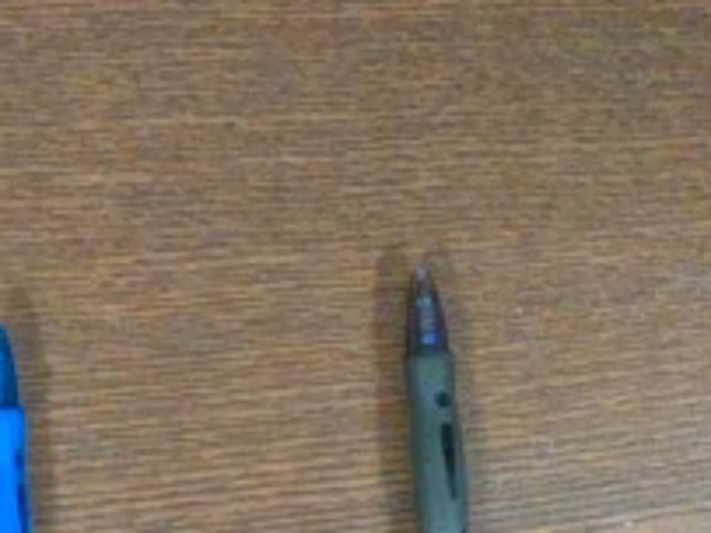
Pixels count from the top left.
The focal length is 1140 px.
* **pixel (57,152) distance from lens (cm):** 23.6
* **camera range to pixel (218,75) (cm):** 24.0
* **distance from pixel (499,85) to pixel (351,303) (cm):** 5.7
